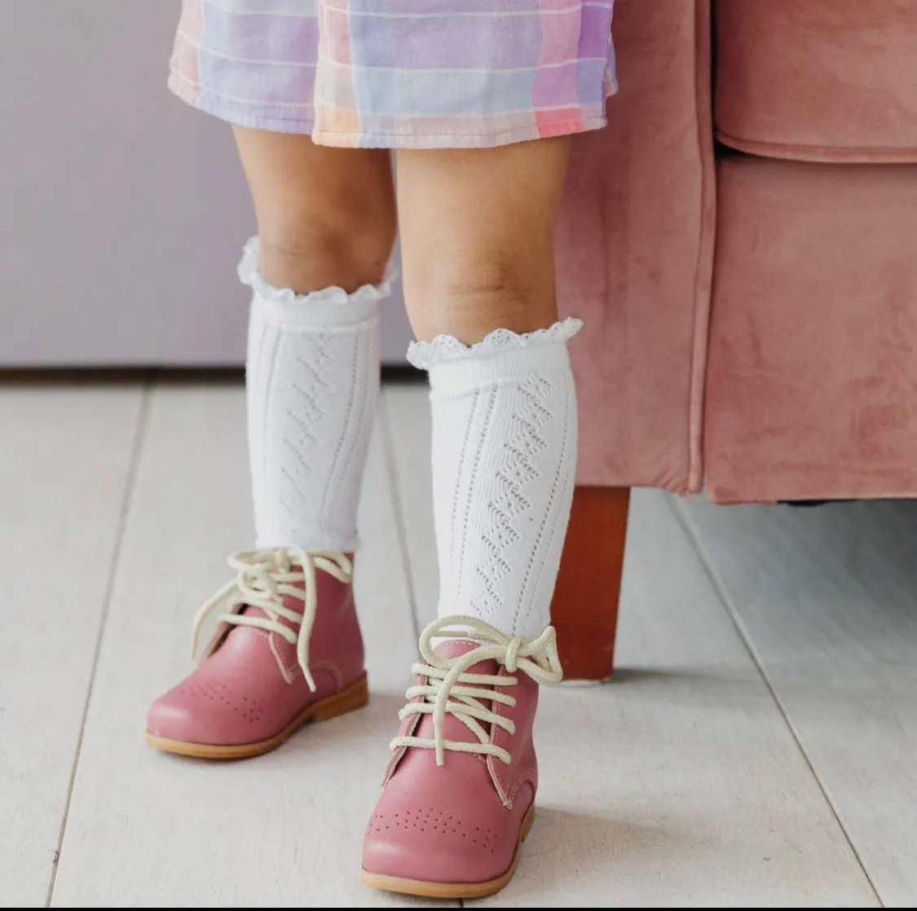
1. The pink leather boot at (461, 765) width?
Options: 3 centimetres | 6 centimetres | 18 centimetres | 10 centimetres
6 centimetres
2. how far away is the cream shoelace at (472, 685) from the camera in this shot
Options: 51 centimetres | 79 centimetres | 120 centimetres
79 centimetres
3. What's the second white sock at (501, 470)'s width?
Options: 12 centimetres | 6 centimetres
6 centimetres
